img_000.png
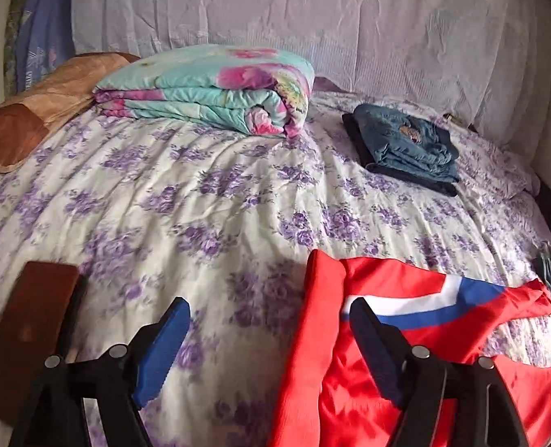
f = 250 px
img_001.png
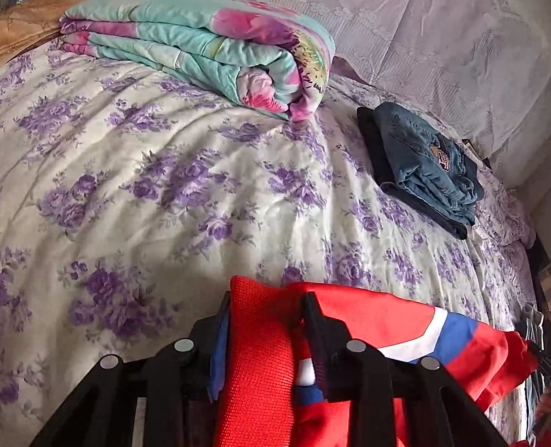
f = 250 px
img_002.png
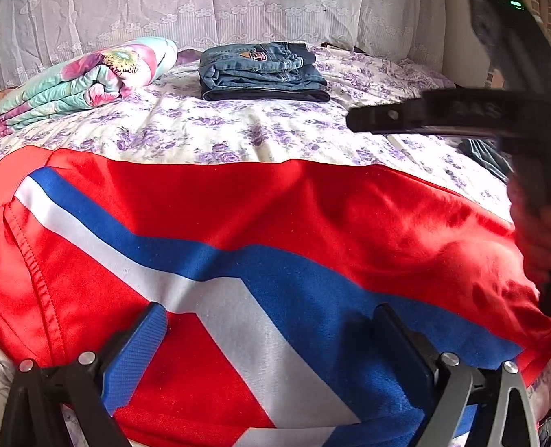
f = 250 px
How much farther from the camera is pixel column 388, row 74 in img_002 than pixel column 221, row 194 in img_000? 41.3 cm.
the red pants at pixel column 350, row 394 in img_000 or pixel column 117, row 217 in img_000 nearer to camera The red pants at pixel column 350, row 394 in img_000.
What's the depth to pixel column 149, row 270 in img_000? 19.0 cm.
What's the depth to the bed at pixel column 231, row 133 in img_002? 27.8 cm.
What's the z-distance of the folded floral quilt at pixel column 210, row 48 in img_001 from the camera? 23.6 cm.
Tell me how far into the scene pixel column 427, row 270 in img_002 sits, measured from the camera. 12.9 cm.
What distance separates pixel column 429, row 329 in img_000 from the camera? 19.7 cm.
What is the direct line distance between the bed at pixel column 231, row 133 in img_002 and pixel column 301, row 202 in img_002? 16.8 cm.
